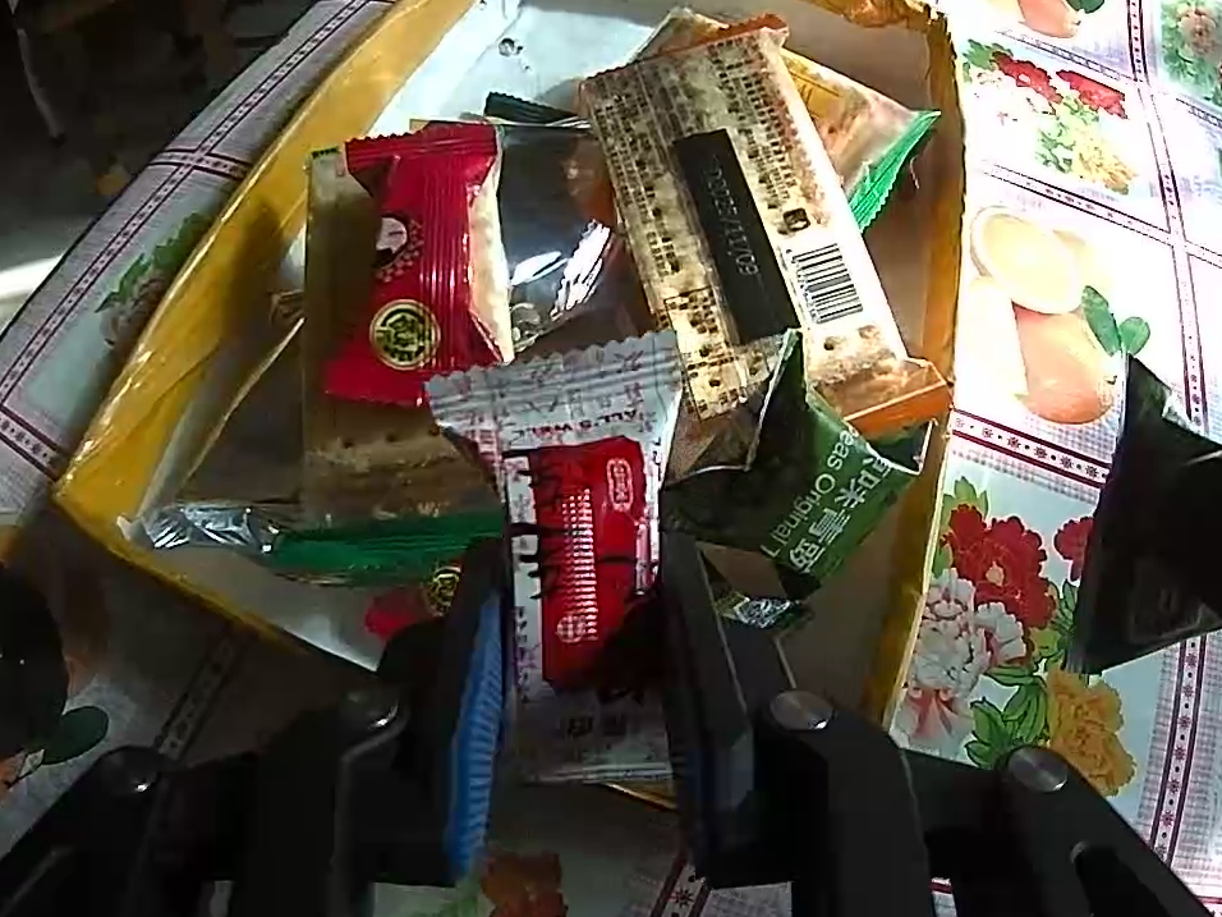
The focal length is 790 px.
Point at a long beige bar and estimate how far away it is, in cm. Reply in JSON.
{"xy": [750, 210], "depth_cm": 18.7}
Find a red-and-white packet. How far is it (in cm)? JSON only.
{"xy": [570, 418], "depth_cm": 11.5}
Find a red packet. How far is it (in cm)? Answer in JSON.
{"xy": [419, 262], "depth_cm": 15.4}
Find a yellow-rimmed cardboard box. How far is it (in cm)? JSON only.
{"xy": [201, 290], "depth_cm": 18.8}
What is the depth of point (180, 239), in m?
0.24
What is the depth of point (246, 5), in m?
1.67
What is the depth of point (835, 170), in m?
0.20
